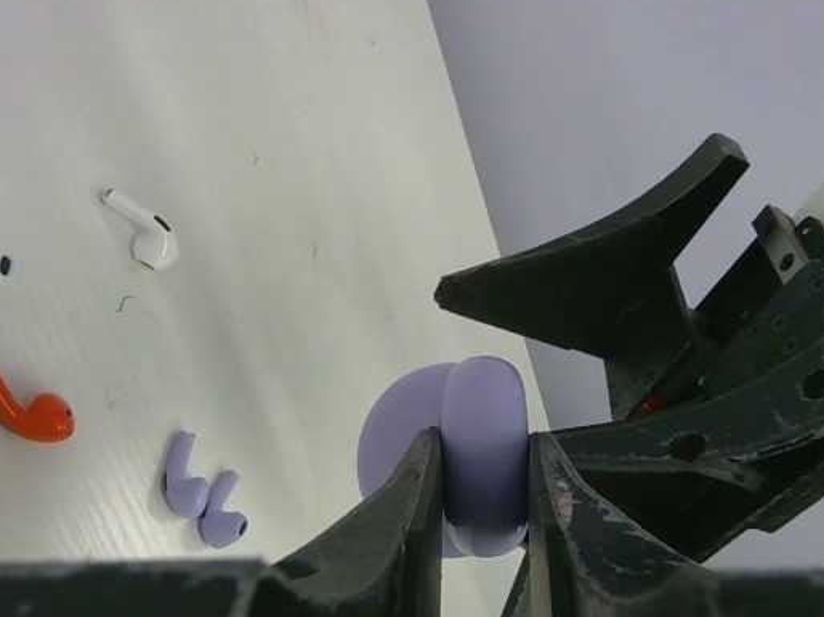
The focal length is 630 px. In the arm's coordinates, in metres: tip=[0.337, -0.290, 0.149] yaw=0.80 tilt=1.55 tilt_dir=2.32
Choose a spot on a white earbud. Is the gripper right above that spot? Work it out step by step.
White earbud: pixel (148, 228)
Going straight down, the gripper lands at: (75, 531)
Offset right in the picture ~ -0.026 m (measured parallel to the ground, though from here the point appears right of the landing spot)
Offset up in the picture ~ 0.109 m
Picture right, in the arm's axes = (cos(yaw), sin(yaw)) = (cos(0.80), sin(0.80)) = (0.697, 0.717)
Picture up, in the arm's axes = (-sin(yaw), cos(yaw)) = (-0.717, 0.697)
Move = offset right * picture right + offset up * picture up = -0.026 * (0.697, 0.717) + 0.109 * (-0.717, 0.697) = (-0.096, 0.057) m
Target = tip + move = (0.337, -0.290) + (-0.096, 0.057) = (0.241, -0.233) m
Distance to move = sqrt((-0.096)**2 + 0.057**2) = 0.112 m
Lined up (within 0.02 m)? 0.112 >= 0.02, so no
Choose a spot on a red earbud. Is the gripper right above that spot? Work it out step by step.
Red earbud: pixel (45, 419)
Going straight down, the gripper lands at: (75, 531)
Offset right in the picture ~ -0.028 m
Offset up in the picture ~ 0.023 m
Picture right, in the arm's axes = (cos(yaw), sin(yaw)) = (cos(0.80), sin(0.80)) = (0.697, 0.717)
Picture up, in the arm's axes = (-sin(yaw), cos(yaw)) = (-0.717, 0.697)
Move = offset right * picture right + offset up * picture up = -0.028 * (0.697, 0.717) + 0.023 * (-0.717, 0.697) = (-0.036, -0.004) m
Target = tip + move = (0.337, -0.290) + (-0.036, -0.004) = (0.301, -0.294) m
Distance to move = sqrt((-0.036)**2 + (-0.004)**2) = 0.036 m
Lined up (within 0.02 m)? 0.036 >= 0.02, so no
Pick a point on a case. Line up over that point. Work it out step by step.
Case: pixel (484, 451)
Going straight down, the gripper lands at: (75, 531)
Offset right in the picture ~ -0.011 m (measured parallel to the ground, though from here the point appears right of the landing spot)
Offset up in the picture ~ -0.009 m (measured parallel to the ground, though from here the point appears above the landing spot)
Picture right, in the arm's axes = (cos(yaw), sin(yaw)) = (cos(0.80), sin(0.80)) = (0.697, 0.717)
Picture up, in the arm's axes = (-sin(yaw), cos(yaw)) = (-0.717, 0.697)
Move = offset right * picture right + offset up * picture up = -0.011 * (0.697, 0.717) + (-0.009) * (-0.717, 0.697) = (-0.001, -0.014) m
Target = tip + move = (0.337, -0.290) + (-0.001, -0.014) = (0.336, -0.304) m
Distance to move = sqrt((-0.001)**2 + (-0.014)**2) = 0.014 m
Lined up before the move (within 0.02 m)? 0.014 < 0.02, so yes
